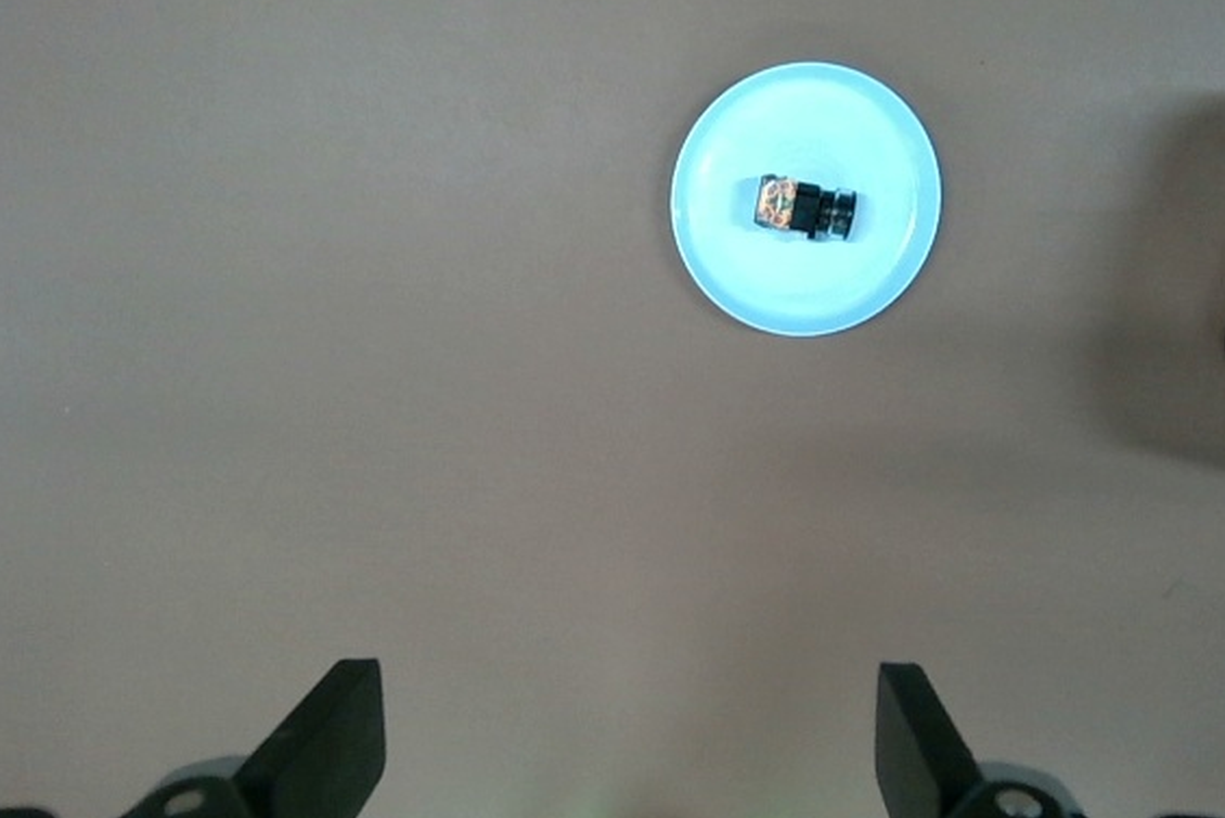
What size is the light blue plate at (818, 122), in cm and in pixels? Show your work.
Actual size ≈ 18.5 cm
Edges: (806, 64), (806, 335)
Apparent size = 335 - 64 = 271 px
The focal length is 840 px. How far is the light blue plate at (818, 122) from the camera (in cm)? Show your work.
Distance = focal length · actual size / apparent size = 840 · 18.5 / 271 = 57.3 cm
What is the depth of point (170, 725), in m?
0.729
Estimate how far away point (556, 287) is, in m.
0.625
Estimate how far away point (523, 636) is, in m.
0.690
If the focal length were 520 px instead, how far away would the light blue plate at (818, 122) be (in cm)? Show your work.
Distance = focal length · actual size / apparent size = 520 · 18.5 / 271 = 35.5 cm
